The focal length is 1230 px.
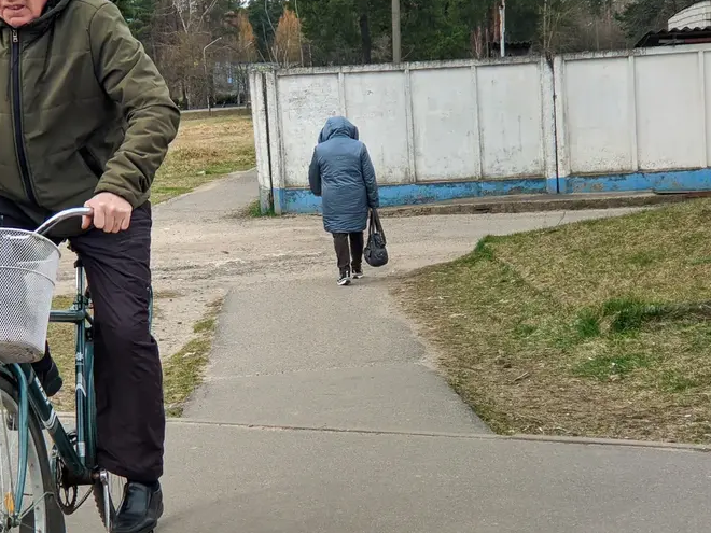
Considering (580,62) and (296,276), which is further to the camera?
(580,62)

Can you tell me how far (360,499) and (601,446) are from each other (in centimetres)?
131

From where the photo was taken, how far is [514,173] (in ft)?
68.6

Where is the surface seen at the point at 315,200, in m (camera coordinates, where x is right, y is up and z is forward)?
(-0.68, 1.11, 20.77)

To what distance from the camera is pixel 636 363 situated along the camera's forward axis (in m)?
7.35

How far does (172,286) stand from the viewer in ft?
42.3

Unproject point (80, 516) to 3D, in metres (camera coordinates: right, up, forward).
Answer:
(-1.10, -1.00, 4.85)

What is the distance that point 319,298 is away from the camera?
11250 millimetres

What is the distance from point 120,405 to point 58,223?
0.67 metres

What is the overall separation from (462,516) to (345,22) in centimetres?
5774

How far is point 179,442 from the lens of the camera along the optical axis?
594 cm

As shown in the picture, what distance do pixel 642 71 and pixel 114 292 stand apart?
17746 millimetres

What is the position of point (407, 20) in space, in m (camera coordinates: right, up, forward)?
(2.50, 11.78, 59.69)

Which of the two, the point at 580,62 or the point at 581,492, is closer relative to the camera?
the point at 581,492

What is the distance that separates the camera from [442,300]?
1077 cm

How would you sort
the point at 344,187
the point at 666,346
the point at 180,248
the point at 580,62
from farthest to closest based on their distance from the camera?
the point at 580,62
the point at 180,248
the point at 344,187
the point at 666,346

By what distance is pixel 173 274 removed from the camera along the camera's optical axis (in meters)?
14.0

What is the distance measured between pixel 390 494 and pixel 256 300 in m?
6.35

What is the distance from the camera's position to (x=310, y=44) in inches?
2700

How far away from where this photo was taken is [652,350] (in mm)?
7605

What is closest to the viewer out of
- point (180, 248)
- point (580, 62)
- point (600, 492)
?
point (600, 492)

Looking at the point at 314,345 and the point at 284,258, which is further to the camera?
the point at 284,258

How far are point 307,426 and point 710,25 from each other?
2455 centimetres
